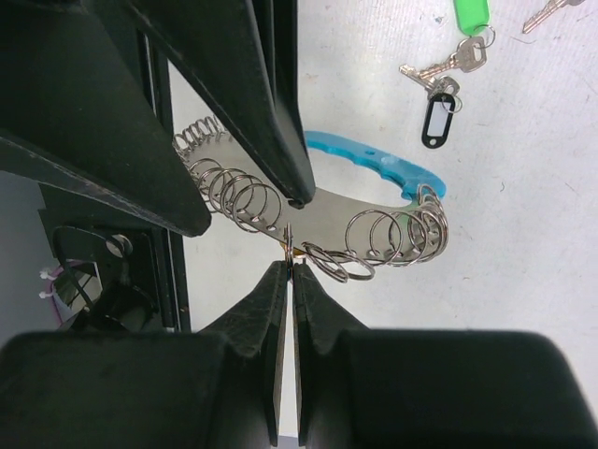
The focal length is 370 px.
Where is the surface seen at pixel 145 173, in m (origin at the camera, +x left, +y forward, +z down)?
(0.043, 0.104, -0.014)

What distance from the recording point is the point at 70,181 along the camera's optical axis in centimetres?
8.8

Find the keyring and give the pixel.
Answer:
(374, 234)

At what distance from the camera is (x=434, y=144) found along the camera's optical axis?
33.1cm

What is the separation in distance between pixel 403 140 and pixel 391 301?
18.8cm

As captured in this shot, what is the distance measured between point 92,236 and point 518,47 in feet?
1.461

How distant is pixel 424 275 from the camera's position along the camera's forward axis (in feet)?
1.317

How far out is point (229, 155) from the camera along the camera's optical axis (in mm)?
178

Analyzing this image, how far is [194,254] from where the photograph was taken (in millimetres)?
415

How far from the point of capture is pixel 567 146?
323 millimetres

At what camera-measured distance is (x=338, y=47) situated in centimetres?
30.1

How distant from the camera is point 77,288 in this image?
1.472 feet

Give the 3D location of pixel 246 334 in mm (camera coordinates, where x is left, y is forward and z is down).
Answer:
(10, 75, 23)

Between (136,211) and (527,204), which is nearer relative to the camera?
(136,211)

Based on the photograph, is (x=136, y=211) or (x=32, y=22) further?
(x=136, y=211)

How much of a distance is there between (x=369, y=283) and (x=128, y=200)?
347mm

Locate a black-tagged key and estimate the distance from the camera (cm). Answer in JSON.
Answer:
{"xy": [437, 117], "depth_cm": 31.8}

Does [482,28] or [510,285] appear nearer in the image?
[482,28]

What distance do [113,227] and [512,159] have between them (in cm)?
40.9
